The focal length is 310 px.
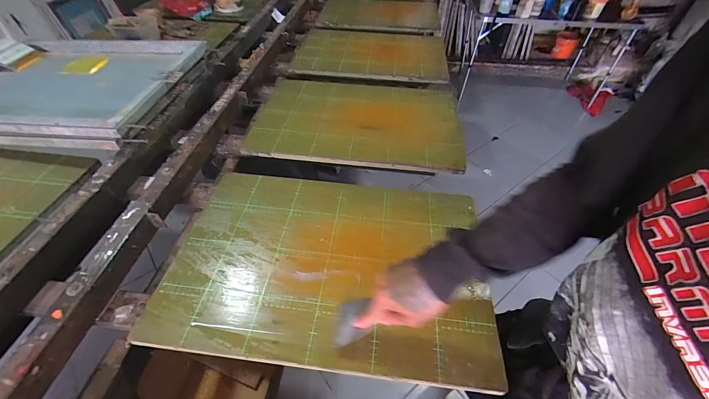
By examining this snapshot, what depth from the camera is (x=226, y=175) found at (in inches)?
28.98

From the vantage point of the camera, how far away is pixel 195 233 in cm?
62.6

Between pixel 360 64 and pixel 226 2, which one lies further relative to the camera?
pixel 226 2

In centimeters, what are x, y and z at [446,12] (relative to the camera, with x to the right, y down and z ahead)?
(68.5, -139.4, 229.0)

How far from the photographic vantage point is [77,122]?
2.305ft

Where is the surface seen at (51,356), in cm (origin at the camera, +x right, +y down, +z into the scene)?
(-44.1, 22.9, 44.7)

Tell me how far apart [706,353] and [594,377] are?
0.407 feet

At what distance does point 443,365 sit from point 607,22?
8.161 ft

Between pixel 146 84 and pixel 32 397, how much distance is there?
0.795 m

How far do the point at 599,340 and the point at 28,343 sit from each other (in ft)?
2.349

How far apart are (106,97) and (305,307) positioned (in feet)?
2.724

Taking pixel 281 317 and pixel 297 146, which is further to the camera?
pixel 297 146

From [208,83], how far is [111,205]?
499 millimetres

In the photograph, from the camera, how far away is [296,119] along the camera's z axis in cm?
87.4

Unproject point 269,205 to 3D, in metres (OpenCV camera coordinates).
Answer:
(-0.189, 0.014, 0.682)

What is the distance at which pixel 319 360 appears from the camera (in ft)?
1.565

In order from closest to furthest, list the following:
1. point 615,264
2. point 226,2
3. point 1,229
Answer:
point 615,264
point 1,229
point 226,2

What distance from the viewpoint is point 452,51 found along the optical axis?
2.501 metres

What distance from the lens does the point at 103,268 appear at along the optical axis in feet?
1.745

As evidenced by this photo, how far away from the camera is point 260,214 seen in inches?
26.19

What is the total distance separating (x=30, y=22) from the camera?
1881mm

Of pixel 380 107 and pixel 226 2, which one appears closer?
pixel 380 107

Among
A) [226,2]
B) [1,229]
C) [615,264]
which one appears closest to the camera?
[615,264]
